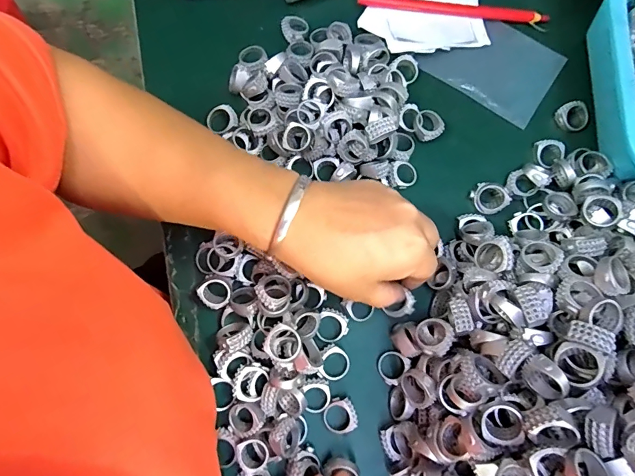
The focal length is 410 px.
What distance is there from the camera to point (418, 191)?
32.3cm

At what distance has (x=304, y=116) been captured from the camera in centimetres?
32.2

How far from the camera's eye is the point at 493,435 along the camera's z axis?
229 mm

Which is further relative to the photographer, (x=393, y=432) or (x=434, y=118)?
(x=434, y=118)

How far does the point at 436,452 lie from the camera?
9.55 inches

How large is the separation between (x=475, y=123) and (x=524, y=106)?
0.043 m

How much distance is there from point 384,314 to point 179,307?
155 millimetres

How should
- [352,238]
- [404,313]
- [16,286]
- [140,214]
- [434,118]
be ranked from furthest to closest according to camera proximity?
[434,118] → [404,313] → [140,214] → [352,238] → [16,286]

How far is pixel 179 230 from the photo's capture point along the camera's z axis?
322 millimetres

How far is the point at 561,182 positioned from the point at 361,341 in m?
0.202

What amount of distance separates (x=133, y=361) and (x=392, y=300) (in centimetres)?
16.5

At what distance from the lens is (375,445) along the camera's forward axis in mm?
291

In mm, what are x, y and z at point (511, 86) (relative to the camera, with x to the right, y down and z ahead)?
(165, -129, 346)

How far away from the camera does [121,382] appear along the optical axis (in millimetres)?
183

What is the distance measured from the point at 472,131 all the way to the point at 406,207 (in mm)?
145

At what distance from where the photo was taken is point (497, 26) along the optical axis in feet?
1.170

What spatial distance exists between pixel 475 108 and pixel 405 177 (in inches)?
3.65

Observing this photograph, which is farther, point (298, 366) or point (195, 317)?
point (195, 317)

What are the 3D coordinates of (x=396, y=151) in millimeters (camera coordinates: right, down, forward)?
(63, -69, 324)

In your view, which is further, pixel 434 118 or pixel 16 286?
pixel 434 118

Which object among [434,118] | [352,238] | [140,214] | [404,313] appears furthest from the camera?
[434,118]

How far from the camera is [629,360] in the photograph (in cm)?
22.6

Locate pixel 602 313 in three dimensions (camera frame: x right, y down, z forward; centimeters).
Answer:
(16.5, 4.4, 23.7)
